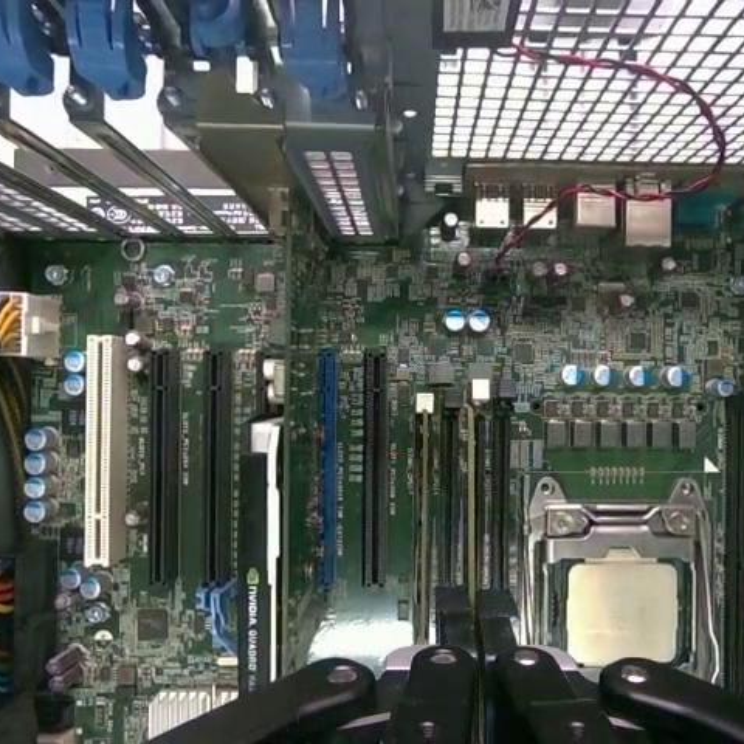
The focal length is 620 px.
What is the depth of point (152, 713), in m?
0.228
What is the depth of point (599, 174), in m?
0.214
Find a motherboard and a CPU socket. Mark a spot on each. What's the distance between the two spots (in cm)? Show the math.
Motherboard: pixel (591, 332), depth ~ 24.5 cm
CPU socket: pixel (617, 606), depth ~ 23.6 cm
Difference in the image plane ~ 10.7 cm
Depth difference = 24.5 - 23.6 = 0.9 cm
Straight-line distance = sqrt(difference in the image plane**2 + depth difference**2) = sqrt(10.7**2 + 0.9**2) = 10.7 cm
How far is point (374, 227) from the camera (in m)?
0.219
